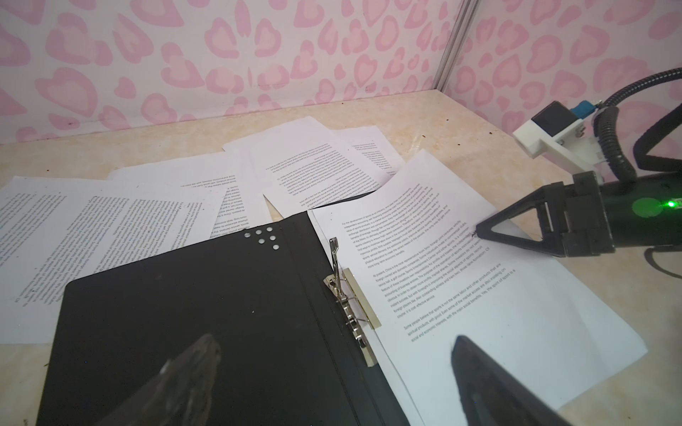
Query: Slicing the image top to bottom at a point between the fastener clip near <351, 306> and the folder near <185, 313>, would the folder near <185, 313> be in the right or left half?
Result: Left.
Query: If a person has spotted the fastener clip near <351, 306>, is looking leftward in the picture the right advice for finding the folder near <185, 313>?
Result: Yes.
